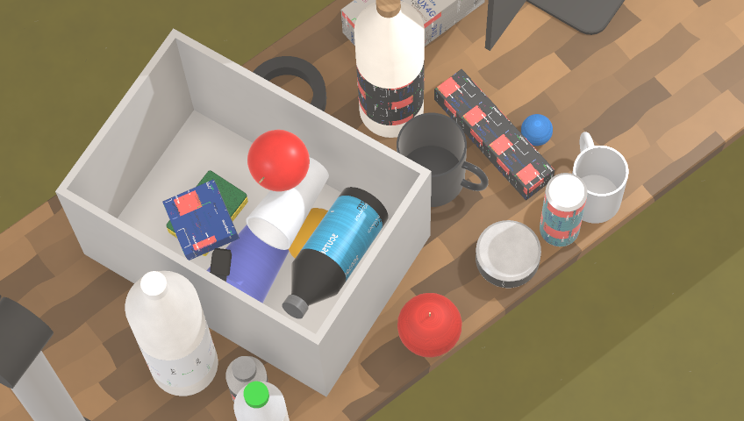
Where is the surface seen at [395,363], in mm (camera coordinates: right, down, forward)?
(30, 198, 2481)

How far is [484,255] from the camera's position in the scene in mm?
2496

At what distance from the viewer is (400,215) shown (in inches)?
91.38

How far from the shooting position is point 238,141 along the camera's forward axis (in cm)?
259.9

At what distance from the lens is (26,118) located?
330.4 centimetres

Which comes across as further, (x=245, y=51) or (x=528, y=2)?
(x=245, y=51)

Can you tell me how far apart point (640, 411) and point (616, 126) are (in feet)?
2.181

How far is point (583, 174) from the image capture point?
255.5cm

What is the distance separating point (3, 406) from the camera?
247.2 centimetres

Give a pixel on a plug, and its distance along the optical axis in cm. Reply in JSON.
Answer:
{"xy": [221, 263], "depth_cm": 242.1}

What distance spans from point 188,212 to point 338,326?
0.282 metres

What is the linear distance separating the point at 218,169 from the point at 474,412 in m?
0.736

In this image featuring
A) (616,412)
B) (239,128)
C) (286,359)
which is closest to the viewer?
(286,359)

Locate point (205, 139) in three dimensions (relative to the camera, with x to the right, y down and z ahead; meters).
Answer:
(-0.226, -0.096, 2.601)

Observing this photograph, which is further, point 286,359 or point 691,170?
point 691,170

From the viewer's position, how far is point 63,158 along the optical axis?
327.5 centimetres

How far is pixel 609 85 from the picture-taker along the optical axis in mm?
2621

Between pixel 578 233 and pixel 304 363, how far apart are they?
419mm
